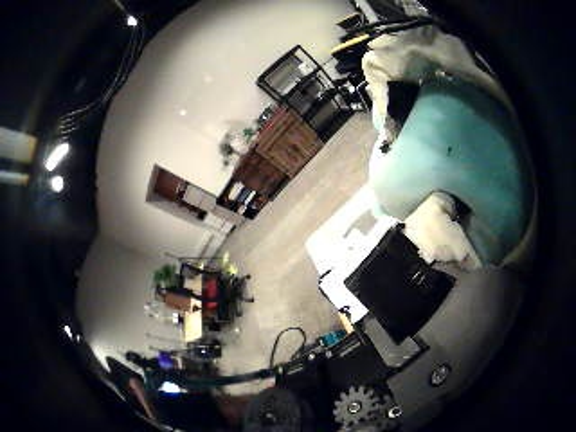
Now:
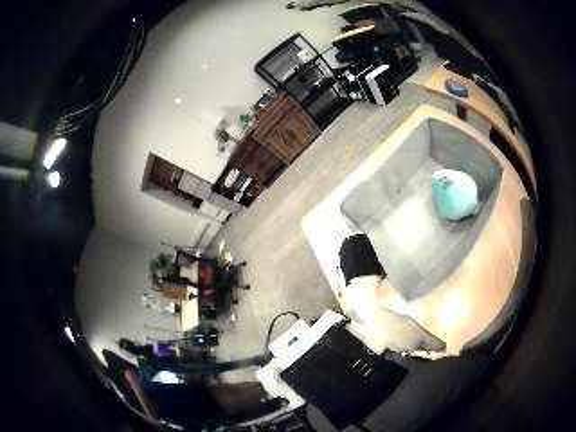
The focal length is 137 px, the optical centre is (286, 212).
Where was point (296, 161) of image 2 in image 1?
[299, 174]
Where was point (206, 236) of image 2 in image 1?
[210, 248]
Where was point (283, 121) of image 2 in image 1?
[286, 134]
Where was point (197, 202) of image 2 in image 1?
[201, 214]
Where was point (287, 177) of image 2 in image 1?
[290, 190]
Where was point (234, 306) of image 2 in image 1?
[238, 319]
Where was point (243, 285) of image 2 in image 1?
[247, 298]
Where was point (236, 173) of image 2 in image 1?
[240, 187]
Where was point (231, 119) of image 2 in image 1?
[234, 133]
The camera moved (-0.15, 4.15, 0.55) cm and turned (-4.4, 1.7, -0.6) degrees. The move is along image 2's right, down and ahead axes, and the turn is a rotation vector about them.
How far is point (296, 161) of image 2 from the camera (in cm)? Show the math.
Same point in image 1: (299, 174)
Lens distortion: small
With the camera's turn undone = (299, 174) rotated by (4.4, -1.7, 0.6) degrees = (296, 163)
Parallax in y = 163 - 161 = 2 px, too small to triangulate
Depth: about 224.0 cm
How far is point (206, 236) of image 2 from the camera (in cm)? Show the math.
Same point in image 1: (210, 248)
Lens distortion: too large to triangulate
Depth: about 349.2 cm
